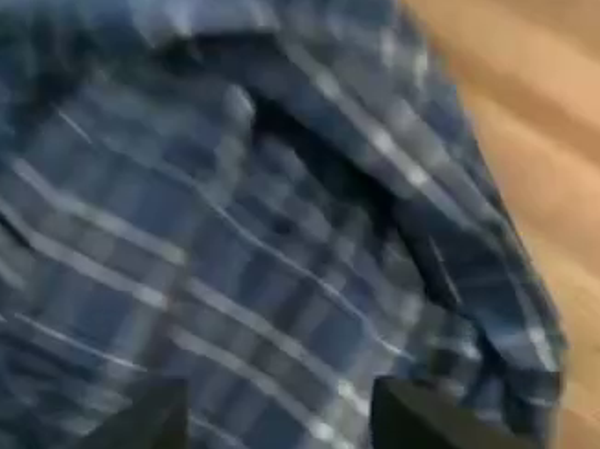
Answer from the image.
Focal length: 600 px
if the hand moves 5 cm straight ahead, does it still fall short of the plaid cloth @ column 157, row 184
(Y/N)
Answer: Y
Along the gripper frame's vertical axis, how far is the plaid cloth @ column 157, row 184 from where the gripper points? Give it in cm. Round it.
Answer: up: 2 cm
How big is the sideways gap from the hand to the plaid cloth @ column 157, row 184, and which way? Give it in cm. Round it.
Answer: left: 4 cm
